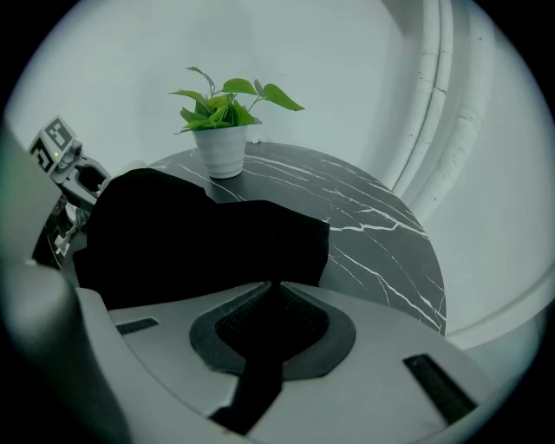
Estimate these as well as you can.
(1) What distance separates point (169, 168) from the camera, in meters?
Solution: 0.296
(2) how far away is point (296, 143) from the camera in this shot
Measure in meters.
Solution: 0.568
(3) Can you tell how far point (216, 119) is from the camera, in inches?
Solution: 6.4
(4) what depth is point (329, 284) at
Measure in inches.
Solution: 4.5
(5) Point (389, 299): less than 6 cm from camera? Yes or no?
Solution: No
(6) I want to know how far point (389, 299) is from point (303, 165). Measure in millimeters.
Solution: 339
